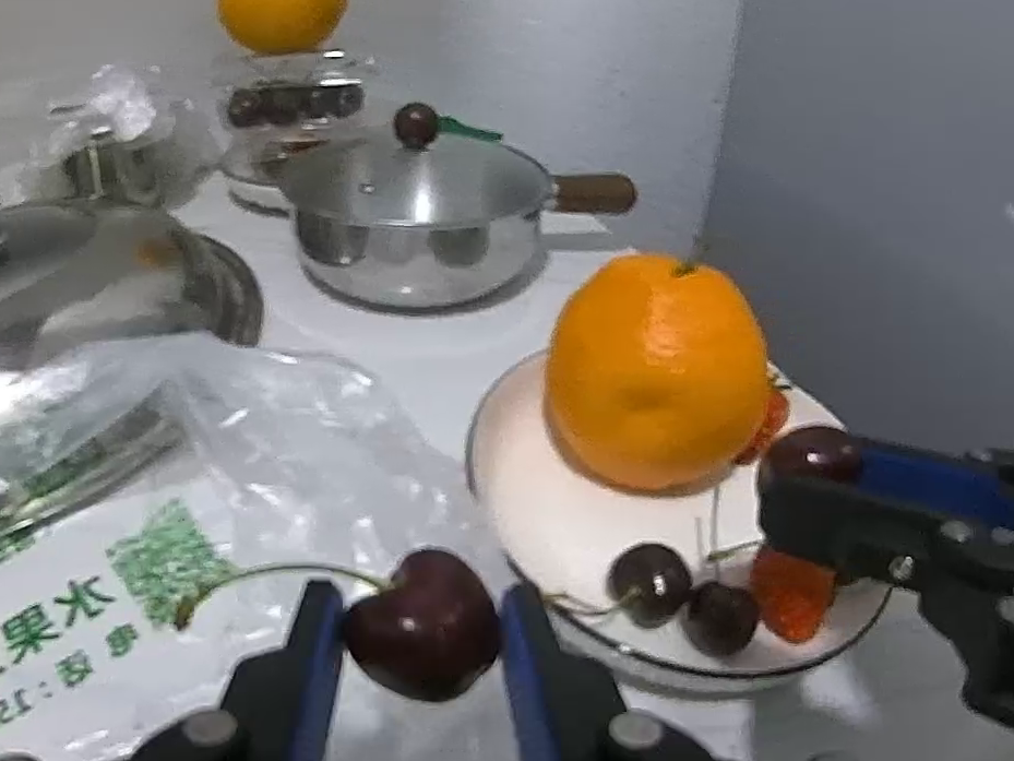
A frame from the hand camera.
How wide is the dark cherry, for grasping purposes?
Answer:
2.6 cm
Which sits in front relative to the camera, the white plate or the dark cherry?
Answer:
the dark cherry
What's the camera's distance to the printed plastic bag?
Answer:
22.8 cm
